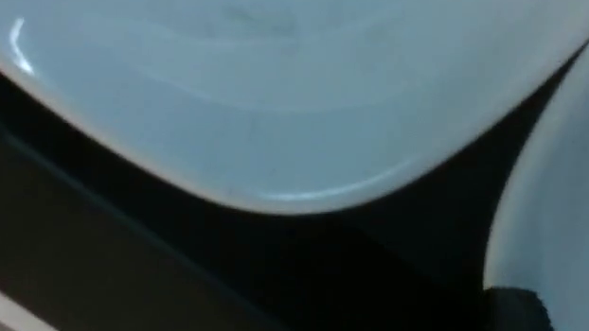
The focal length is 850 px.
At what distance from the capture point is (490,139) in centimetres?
15.2

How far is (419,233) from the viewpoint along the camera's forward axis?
16.1cm

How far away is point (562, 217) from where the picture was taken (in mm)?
134

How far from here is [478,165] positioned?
6.06 inches

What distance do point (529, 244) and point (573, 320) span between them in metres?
0.021

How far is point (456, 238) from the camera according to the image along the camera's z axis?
16.0 cm

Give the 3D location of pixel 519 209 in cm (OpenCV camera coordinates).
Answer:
(3.3, 0.7, 12.5)

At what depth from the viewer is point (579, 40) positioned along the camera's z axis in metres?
0.121

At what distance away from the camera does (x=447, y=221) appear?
0.159 m

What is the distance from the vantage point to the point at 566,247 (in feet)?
0.452

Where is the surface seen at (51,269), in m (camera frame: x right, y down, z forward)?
(-0.045, 0.019, 0.165)

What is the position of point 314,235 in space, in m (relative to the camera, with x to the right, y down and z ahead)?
(0.004, 0.013, 0.159)

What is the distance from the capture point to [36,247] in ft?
0.533
